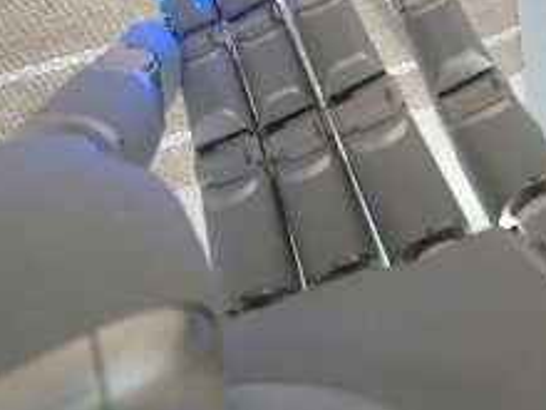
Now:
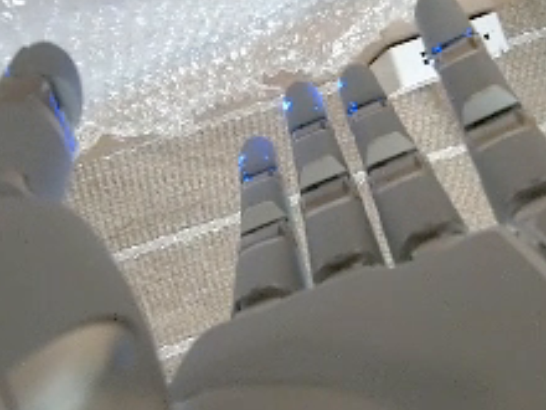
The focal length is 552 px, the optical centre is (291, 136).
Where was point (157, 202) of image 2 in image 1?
[19, 27]
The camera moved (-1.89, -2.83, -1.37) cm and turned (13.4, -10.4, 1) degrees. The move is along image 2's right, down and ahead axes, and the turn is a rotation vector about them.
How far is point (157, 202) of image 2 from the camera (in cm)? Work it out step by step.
Match in image 1: (19, 27)
Lens distortion: small, but non-square pixels can throw off triangulation
Depth by eye ≈ 62.4 cm
